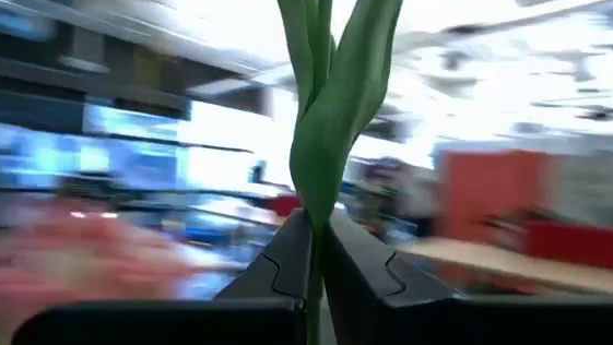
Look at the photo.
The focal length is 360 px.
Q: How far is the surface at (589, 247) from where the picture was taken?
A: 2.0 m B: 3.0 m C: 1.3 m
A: A: 2.0 m
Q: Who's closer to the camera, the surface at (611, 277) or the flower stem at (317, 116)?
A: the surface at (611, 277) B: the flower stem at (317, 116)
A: B: the flower stem at (317, 116)
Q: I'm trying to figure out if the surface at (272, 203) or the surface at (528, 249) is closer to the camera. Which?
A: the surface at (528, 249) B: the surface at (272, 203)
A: A: the surface at (528, 249)
